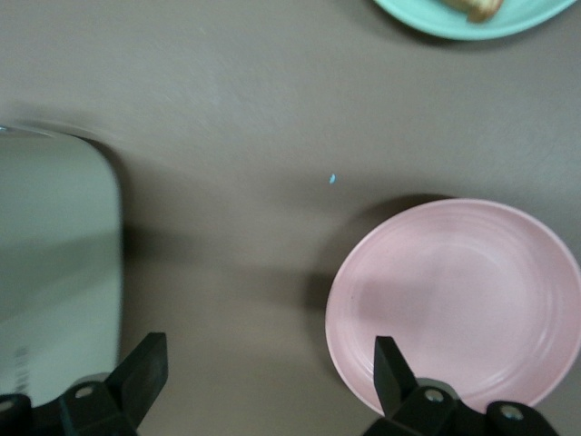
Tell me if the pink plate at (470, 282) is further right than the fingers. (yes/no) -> yes
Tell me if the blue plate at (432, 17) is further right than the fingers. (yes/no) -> yes
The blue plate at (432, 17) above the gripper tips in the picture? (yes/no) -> Yes.
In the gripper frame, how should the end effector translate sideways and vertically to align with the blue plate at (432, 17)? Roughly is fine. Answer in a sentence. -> The alignment correction needed for the blue plate at (432, 17) in the gripper's frame is 4 in right and 8 in up.
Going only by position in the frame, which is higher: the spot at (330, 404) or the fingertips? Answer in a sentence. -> In the frame, the fingertips appear higher than the spot at (330, 404).
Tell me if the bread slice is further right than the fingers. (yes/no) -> yes
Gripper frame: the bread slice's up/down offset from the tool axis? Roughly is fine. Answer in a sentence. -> Seen from the wrist camera, the bread slice sits off the gripper axis vertically, at 8 in up.
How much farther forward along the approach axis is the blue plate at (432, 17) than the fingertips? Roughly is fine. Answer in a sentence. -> The axial distance from the jaws to the blue plate at (432, 17) is 4 in.
